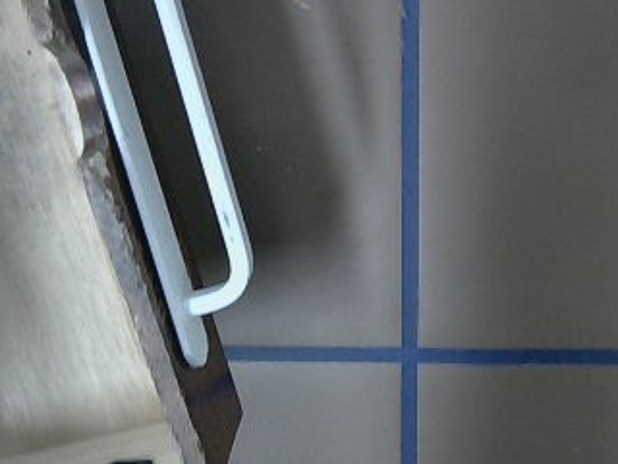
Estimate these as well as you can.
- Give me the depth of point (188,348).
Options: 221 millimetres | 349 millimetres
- 349 millimetres
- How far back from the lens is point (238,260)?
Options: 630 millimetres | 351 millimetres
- 351 millimetres
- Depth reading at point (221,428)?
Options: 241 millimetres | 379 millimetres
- 379 millimetres
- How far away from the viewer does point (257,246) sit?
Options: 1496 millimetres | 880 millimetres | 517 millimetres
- 517 millimetres
